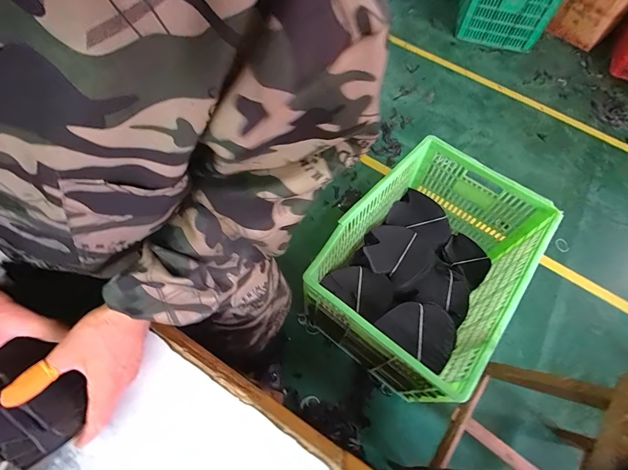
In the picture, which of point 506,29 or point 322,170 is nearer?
point 322,170

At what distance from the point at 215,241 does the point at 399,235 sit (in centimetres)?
90.7

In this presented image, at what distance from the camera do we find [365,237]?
3.696ft

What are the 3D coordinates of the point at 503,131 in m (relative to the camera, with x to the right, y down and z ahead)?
(0.940, -0.511, 1.611)

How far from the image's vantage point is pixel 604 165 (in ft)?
5.04

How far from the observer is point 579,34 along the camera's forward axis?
6.003 ft

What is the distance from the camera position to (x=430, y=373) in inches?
29.11

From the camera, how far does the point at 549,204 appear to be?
0.97m

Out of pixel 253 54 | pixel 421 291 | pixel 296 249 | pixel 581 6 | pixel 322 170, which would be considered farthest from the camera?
pixel 581 6

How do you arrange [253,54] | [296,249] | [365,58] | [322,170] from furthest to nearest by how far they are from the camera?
1. [296,249]
2. [322,170]
3. [365,58]
4. [253,54]

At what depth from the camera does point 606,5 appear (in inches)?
66.35

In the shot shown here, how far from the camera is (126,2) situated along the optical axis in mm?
142

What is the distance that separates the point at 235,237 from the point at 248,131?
0.17 meters

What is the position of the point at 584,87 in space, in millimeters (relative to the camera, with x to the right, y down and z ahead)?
(1439, -782, 1729)

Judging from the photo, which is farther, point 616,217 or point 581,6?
point 581,6

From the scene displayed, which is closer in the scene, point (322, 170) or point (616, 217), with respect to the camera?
point (322, 170)

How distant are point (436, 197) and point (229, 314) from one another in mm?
1026

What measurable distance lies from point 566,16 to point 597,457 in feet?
7.64

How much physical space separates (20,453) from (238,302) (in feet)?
0.98

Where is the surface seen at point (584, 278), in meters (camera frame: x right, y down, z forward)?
(1.096, 0.179, 1.296)

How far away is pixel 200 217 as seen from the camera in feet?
1.07

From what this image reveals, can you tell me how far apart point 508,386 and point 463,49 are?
1829mm

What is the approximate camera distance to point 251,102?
18.7cm
